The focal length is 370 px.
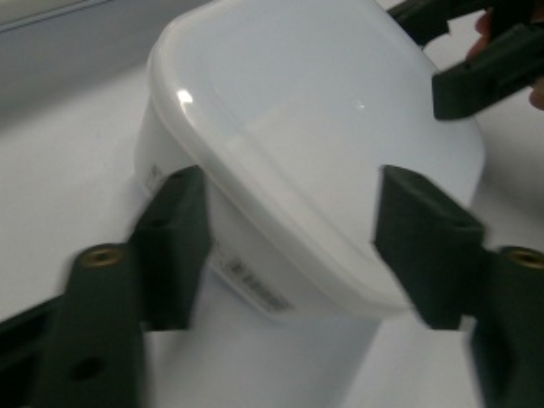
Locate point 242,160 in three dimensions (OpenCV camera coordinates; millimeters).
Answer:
(-8, -12, 102)

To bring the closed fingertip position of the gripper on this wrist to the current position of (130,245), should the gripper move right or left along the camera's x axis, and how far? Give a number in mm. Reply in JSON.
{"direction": "left", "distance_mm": 37}

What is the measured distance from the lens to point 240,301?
14.8 cm

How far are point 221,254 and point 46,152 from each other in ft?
0.274

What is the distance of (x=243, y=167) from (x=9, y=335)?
0.063m

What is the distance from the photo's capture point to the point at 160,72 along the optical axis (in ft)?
0.359

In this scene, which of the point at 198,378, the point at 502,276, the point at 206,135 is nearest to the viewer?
the point at 502,276

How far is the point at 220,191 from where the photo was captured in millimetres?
103

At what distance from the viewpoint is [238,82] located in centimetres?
11.3

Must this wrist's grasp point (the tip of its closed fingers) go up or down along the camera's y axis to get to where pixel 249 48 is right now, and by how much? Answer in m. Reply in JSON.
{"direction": "up", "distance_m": 0.059}

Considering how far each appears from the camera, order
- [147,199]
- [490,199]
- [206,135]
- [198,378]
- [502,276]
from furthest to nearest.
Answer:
[490,199]
[147,199]
[198,378]
[206,135]
[502,276]

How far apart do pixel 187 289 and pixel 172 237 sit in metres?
0.013

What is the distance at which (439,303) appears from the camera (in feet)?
0.250

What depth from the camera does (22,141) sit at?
0.144 metres

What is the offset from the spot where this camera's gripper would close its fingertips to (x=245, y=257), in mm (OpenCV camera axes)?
(-18, 11, 11)

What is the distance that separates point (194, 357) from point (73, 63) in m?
0.144

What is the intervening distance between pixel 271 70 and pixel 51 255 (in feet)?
0.330

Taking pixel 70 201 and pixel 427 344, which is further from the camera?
pixel 427 344

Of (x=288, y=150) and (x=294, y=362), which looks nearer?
(x=288, y=150)

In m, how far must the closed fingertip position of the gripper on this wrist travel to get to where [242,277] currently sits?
0.038

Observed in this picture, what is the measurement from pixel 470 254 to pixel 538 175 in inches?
11.22

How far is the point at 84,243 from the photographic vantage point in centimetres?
13.5

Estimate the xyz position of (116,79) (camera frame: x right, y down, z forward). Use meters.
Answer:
(-0.075, -0.061, 0.176)

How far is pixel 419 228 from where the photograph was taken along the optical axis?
0.272 ft

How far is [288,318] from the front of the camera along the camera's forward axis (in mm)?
145

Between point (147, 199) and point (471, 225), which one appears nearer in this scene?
point (471, 225)

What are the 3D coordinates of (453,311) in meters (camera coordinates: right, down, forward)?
(0.037, 0.022, 0.075)
